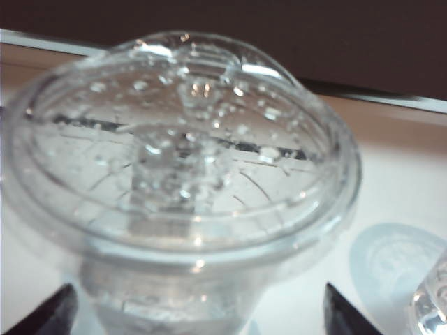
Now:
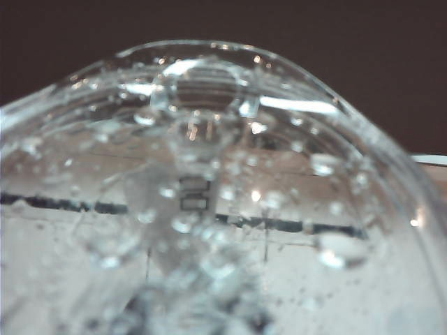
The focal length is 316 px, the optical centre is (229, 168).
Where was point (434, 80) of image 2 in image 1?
[427, 11]
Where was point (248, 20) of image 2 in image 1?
out of view
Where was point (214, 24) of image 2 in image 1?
out of view
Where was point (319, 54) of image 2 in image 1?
out of view
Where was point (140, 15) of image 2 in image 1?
out of view
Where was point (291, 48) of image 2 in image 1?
out of view
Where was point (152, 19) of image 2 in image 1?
out of view
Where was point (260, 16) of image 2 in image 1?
out of view
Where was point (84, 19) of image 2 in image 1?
out of view
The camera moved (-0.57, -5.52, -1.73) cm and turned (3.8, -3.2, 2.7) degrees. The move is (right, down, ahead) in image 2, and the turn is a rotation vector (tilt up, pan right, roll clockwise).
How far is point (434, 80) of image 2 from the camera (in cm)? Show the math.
Match in image 1: (427, 11)
Lens distortion: small
Without the rotation = (427, 11) rotated by (-3.8, 3.2, -2.7) degrees = (438, 22)
Shift in y = 22 − 80 = -58 px
Pixels from centre = 22 − 168 = -146 px
Depth = (focal length × move down − pixels from centre × move ahead) / shift = (316 × (-5.52) − (-146) × (-1.73)) / (-58) = (-1744.32 − 252.58) / (-58) = -1996.9 / (-58) = 34.4 cm
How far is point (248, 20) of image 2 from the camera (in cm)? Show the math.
Match in image 1: out of view, so can't triangulate
Depth by eye ≈ 31.3 cm
